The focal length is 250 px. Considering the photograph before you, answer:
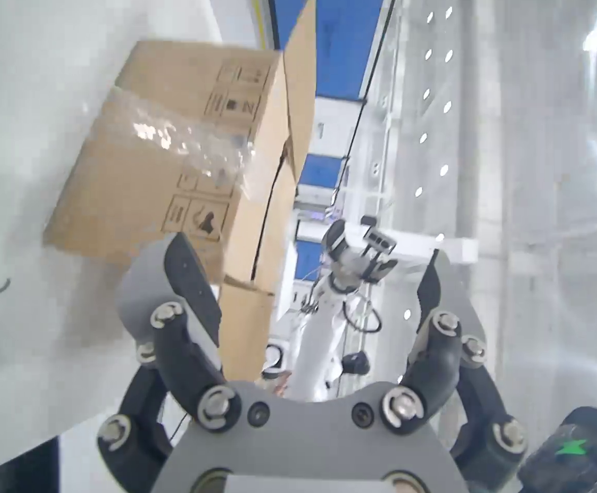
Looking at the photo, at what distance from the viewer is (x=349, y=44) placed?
2269 millimetres

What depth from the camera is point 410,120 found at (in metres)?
6.187

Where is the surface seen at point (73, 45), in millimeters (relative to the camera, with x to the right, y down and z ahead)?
(-191, -169, 194)

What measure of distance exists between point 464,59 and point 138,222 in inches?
323.73

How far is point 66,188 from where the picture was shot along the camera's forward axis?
0.213m

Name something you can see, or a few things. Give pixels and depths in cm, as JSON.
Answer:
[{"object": "box", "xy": [171, 173], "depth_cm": 20.9}]

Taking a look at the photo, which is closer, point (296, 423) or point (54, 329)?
point (296, 423)

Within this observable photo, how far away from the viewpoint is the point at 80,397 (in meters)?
0.272

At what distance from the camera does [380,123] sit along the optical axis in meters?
6.173

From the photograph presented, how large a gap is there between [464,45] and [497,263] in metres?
5.445

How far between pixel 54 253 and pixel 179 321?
237mm

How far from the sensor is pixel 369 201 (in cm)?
659.5

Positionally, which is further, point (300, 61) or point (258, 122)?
point (300, 61)

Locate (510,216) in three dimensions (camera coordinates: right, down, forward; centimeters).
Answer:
(487.7, -68.5, 527.9)

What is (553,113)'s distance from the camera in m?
4.309

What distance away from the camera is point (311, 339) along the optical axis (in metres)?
0.568

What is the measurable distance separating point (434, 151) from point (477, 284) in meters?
3.409
